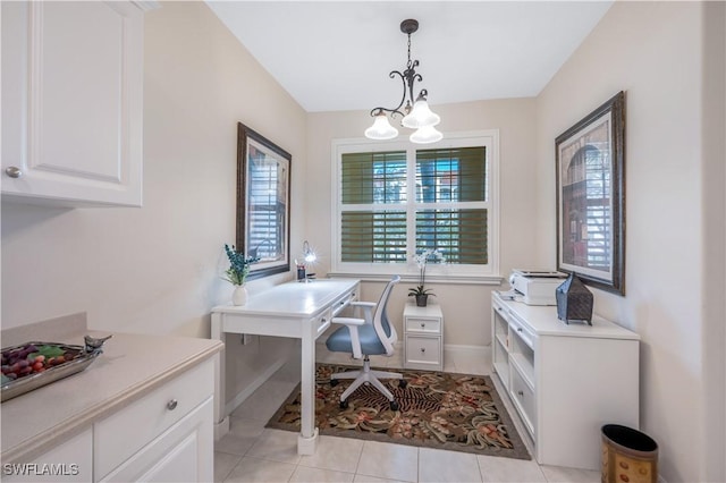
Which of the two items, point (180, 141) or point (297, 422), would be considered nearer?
point (180, 141)

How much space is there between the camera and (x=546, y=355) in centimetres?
166

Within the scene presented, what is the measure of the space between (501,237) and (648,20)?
1.92m

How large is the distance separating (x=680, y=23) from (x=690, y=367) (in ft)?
5.20

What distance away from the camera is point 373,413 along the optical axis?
2.15 meters

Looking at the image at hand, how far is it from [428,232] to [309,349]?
2.03 m

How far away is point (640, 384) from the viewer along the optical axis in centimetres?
164

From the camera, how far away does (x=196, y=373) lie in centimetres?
102

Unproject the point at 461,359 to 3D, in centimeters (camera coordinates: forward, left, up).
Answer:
(305, -100, -121)

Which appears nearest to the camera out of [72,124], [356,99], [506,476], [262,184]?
[72,124]

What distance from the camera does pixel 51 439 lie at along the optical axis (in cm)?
59

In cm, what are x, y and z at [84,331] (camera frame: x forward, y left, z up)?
(118, 109, -35)

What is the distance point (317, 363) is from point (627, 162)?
293 cm

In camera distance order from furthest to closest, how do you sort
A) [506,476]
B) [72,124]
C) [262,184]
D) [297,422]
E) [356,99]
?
[356,99]
[262,184]
[297,422]
[506,476]
[72,124]

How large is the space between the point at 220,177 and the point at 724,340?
2.74 metres

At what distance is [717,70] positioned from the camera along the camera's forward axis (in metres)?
1.29

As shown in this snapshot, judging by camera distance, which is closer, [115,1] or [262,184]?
[115,1]

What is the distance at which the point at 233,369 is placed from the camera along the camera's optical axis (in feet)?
7.07

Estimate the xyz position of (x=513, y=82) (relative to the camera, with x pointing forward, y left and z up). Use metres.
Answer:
(2.79, -1.40, 1.49)

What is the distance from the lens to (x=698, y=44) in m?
1.31

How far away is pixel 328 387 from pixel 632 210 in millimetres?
2442

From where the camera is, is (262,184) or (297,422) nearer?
(297,422)

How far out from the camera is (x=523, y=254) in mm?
3098
